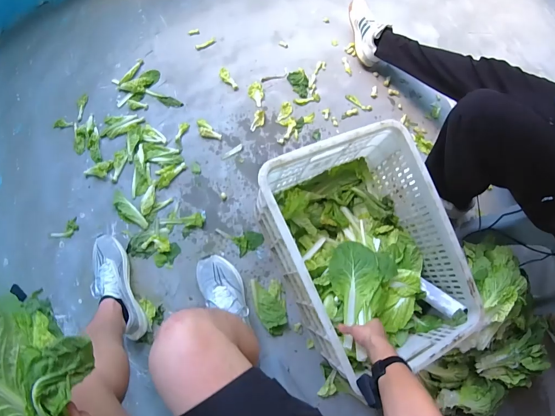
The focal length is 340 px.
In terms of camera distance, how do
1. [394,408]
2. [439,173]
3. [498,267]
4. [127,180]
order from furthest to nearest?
[127,180], [439,173], [498,267], [394,408]

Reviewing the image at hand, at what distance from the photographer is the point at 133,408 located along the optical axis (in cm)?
78.4

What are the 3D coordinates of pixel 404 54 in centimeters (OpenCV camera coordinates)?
(38.1, -49.4, 92.8)

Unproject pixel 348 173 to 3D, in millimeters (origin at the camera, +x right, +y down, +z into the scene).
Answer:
(197, -99, 931)

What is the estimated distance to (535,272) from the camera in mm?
1061

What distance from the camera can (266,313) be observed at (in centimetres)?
88.4

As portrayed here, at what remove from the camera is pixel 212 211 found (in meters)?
0.93

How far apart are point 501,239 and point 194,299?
33.90 inches

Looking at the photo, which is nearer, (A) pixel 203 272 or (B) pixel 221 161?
(A) pixel 203 272

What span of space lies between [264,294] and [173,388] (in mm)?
567

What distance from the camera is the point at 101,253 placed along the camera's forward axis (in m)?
0.80

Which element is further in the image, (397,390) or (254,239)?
(254,239)

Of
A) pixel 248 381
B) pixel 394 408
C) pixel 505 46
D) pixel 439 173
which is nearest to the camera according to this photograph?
pixel 248 381

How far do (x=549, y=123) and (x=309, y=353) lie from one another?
83.5 centimetres

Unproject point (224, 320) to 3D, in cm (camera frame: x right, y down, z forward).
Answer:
(-7.7, 15.6, 45.3)

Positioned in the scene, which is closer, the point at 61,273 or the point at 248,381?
the point at 248,381

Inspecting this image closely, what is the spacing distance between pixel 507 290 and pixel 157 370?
738mm

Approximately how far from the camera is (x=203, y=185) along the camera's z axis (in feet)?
3.09

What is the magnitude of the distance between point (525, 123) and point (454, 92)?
38.0cm

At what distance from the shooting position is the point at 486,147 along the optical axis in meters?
0.59

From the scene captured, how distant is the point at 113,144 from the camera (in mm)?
931

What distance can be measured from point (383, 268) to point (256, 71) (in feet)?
2.38

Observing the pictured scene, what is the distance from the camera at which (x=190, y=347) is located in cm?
34.5
